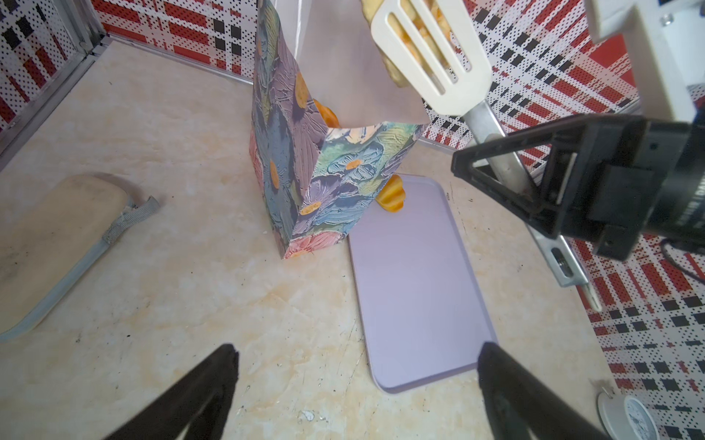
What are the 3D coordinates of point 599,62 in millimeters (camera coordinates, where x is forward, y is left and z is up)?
(556, -543, 326)

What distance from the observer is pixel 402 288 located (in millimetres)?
450

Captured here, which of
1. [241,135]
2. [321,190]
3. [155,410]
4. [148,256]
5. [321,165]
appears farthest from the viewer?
[241,135]

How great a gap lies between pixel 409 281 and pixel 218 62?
60.0cm

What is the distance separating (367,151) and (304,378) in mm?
293

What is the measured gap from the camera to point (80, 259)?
278mm

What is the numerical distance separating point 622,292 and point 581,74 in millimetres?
507

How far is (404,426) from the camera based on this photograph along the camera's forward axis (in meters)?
0.355

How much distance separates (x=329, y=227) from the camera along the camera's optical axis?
1.198ft

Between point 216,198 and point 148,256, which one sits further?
point 216,198

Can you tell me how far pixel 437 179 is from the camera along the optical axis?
24.93 inches

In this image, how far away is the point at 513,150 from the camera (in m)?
0.158

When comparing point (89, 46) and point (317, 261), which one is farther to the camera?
point (89, 46)

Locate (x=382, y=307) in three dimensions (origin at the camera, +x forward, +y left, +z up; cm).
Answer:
(41.9, -4.1, -14.3)

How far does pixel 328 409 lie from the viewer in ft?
1.083

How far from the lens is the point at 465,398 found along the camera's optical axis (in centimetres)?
40.6

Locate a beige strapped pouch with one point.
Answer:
(57, 235)

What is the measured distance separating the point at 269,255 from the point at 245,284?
0.172ft
